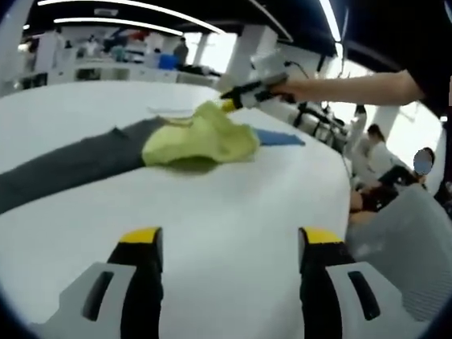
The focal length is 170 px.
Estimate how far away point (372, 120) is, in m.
3.25
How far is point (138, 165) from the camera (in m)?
0.24
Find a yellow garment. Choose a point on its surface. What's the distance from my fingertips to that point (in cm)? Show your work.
Where the fingertips would meet: at (225, 223), depth ≈ 12.4 cm
Yellow garment: at (207, 135), depth ≈ 30.9 cm
Forward = object depth − fingertip depth = 30.9 − 12.4 = 18.5 cm
Right of the fingertips ≈ -3.7 cm
Down from the fingertips ≈ -9.1 cm
Distance = √(forward² + right² + down²) = √(18.5² + (-3.7)² + (-9.1)²) = 20.9 cm
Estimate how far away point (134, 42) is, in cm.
413.2
